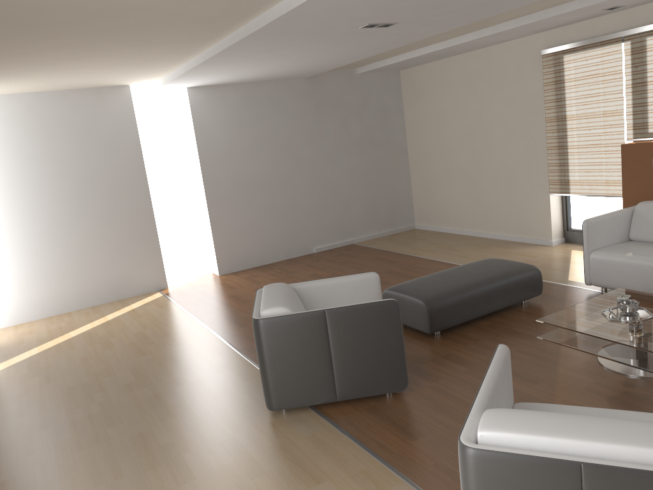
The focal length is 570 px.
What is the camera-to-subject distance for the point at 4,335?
6205 millimetres

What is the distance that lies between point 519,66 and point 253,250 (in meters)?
4.18

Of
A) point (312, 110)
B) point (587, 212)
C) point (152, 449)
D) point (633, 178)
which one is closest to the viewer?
point (152, 449)

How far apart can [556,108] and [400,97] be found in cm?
291

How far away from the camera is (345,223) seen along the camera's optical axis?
8630 mm

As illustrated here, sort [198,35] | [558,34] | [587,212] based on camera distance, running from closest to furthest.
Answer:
[198,35], [558,34], [587,212]

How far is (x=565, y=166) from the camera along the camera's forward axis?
21.4 ft

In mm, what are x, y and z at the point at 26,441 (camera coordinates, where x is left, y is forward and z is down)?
(1953, 3681, 1280)

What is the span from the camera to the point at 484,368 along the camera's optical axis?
12.7 feet

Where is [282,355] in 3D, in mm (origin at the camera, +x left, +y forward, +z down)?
(268, 3464, 674)

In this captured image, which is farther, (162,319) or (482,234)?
(482,234)

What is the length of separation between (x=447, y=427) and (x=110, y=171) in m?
5.35

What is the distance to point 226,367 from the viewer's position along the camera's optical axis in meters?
4.48

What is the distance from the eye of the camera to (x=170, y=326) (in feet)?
18.9

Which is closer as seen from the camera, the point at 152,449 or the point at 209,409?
the point at 152,449

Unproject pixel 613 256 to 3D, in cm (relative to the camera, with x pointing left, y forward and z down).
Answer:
(-245, 483, 10)

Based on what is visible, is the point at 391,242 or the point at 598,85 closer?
the point at 598,85

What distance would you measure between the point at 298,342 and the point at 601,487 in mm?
2057

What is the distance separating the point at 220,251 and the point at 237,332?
2610 millimetres

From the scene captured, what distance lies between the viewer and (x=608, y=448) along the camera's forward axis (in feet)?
5.48

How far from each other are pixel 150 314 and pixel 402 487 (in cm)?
425

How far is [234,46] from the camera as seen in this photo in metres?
4.73

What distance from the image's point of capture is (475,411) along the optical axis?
2028 millimetres
